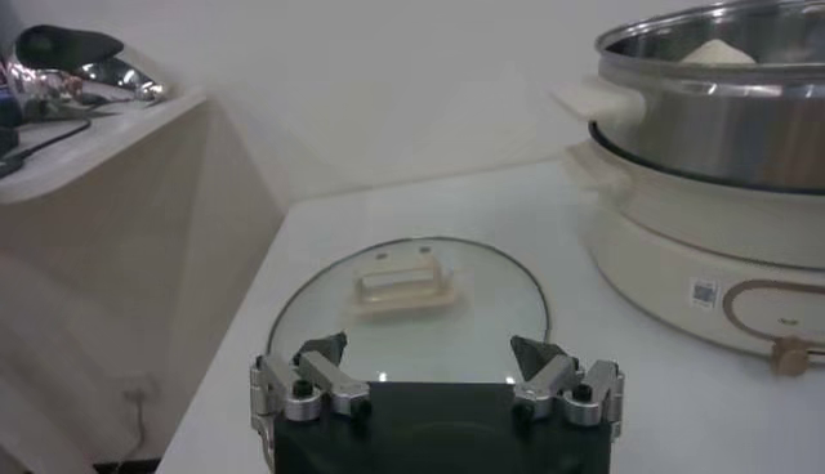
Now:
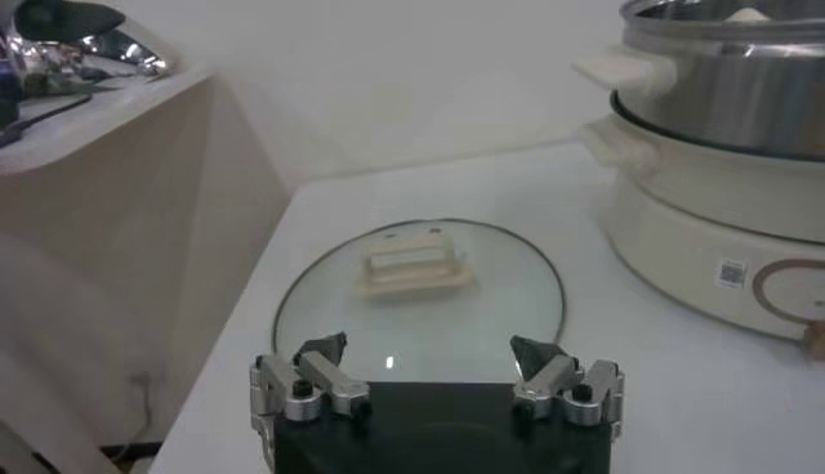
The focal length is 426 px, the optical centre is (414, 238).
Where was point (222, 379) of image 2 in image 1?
[217, 399]
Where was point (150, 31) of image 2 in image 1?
[147, 58]
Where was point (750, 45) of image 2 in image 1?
[712, 84]
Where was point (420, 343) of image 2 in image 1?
[410, 361]
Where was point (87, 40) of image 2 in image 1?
[86, 67]
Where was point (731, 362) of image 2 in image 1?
[706, 378]
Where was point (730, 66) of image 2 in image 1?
[694, 102]
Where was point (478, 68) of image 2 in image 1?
[467, 91]
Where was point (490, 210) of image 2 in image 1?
[479, 229]
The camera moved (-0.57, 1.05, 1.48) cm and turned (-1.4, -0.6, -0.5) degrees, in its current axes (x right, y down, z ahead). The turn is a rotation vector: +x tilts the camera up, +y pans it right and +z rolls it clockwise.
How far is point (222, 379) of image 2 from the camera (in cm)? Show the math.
Match in image 1: (217, 399)
Lens distortion: small
Without the rotation = (217, 399) rotated by (1.4, 0.6, 0.5) degrees = (223, 385)
Disparity in y = 385 - 379 = 6 px, too small to triangulate
Estimated depth ≈ 37.7 cm
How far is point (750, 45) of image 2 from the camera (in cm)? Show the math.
Match in image 1: (712, 84)
Lens distortion: small
Without the rotation = (712, 84) rotated by (1.4, 0.6, 0.5) degrees = (723, 74)
Disparity in y = 74 - 45 = 29 px
Pixels from centre = 74 - 238 = -164 px
Depth = (focal length * move down - pixels from centre * move ahead) / disparity = (426 * 1.05 - (-164) * 1.48) / 29 = (447.3 - (-242.72)) / 29 = 690.02 / 29 = 23.8 cm
